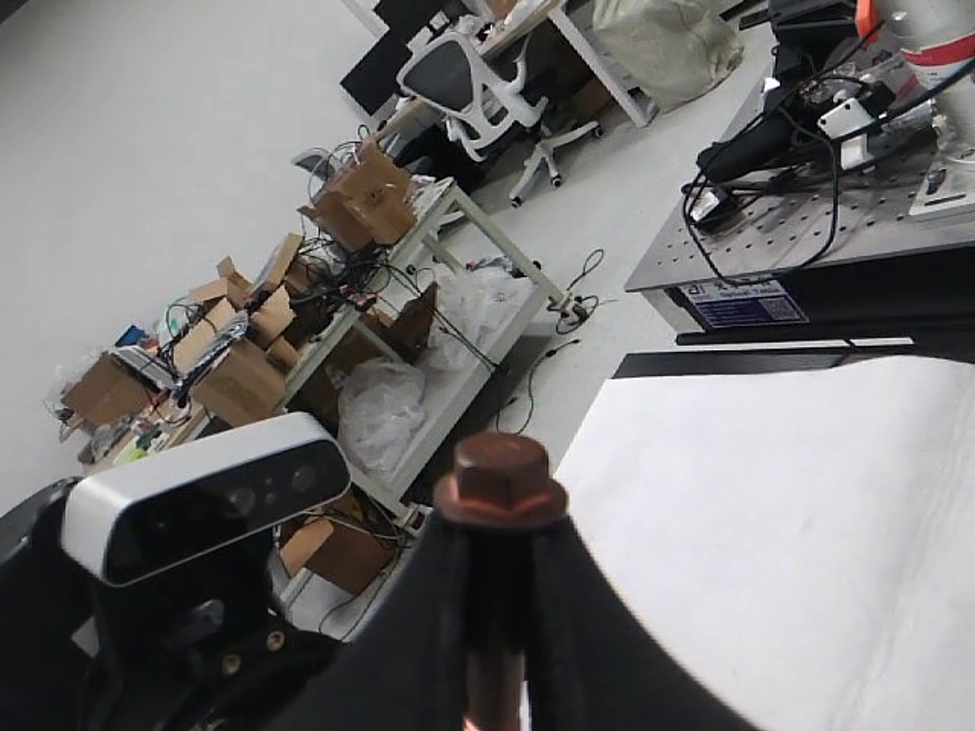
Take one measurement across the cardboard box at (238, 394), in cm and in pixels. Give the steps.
Real size ≈ 18.5 cm
Edges: (219, 416), (268, 362)
Size in pixels = sqrt((268 - 219)^2 + (416 - 362)^2) = 73 px
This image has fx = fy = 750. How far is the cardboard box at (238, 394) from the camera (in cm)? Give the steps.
Distance from the camera = focal length * real size / size in pixels = 750 * 18.5 / 73 = 190.1 cm
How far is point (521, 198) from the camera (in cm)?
367.5
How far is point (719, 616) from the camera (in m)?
0.510
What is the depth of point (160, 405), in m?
2.813
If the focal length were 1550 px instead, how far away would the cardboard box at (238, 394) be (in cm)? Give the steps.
Distance from the camera = focal length * real size / size in pixels = 1550 * 18.5 / 73 = 392.8 cm
